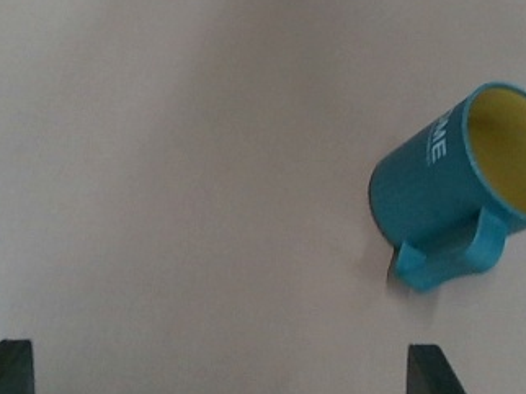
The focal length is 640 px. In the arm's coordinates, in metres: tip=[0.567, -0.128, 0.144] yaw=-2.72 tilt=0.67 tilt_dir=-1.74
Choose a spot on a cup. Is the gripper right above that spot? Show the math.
Cup: at (469, 195)
Where the gripper would land: (107, 388)
Gap right in the image ~ 0.163 m
Gap up in the image ~ 0.089 m
Image right, in the arm's axes = (cos(yaw), sin(yaw)) = (cos(-2.72), sin(-2.72)) = (-0.912, -0.409)
Image up, in the arm's axes = (-sin(yaw), cos(yaw)) = (0.409, -0.912)
Move = gap right * image right + gap up * image up = 0.163 * (-0.912, -0.409) + 0.089 * (0.409, -0.912) = (-0.112, -0.148) m
Target = tip + move = (0.567, -0.128) + (-0.112, -0.148) = (0.455, -0.276) m
Distance to move = sqrt((-0.112)**2 + (-0.148)**2) = 0.186 m
Lined up (within 0.02 m)? 0.186 >= 0.02, so no
